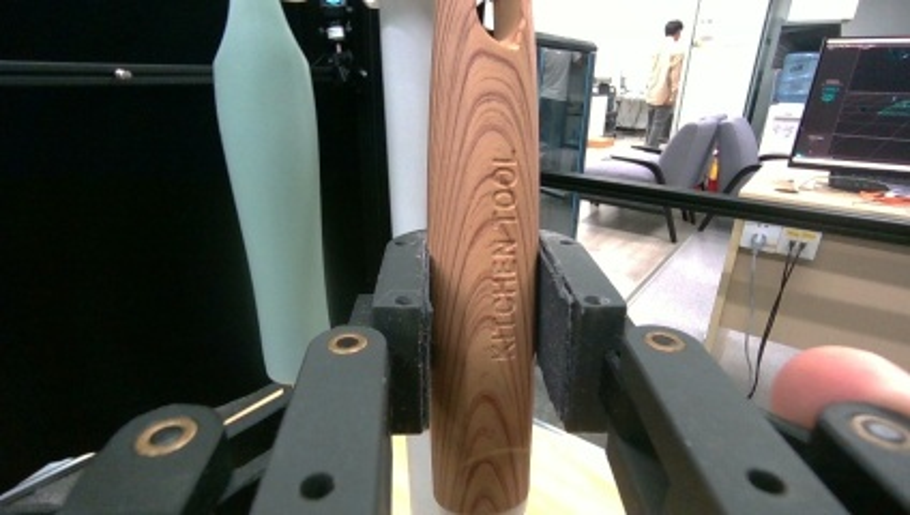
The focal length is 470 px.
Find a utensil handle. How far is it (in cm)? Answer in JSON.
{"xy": [483, 247], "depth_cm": 9.1}
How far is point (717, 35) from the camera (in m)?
3.697
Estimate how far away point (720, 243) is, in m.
3.009
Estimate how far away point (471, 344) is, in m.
0.093
